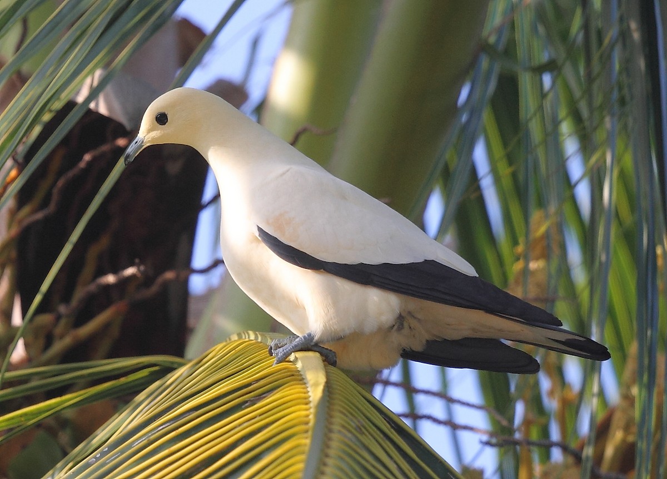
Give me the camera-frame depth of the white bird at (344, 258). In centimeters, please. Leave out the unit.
87.0
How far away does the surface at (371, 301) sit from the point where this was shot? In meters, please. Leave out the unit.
0.863
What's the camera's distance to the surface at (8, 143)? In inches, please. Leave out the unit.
29.5
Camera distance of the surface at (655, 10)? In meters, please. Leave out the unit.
0.868
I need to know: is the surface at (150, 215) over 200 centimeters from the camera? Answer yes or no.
no
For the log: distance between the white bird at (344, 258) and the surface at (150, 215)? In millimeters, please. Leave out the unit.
359
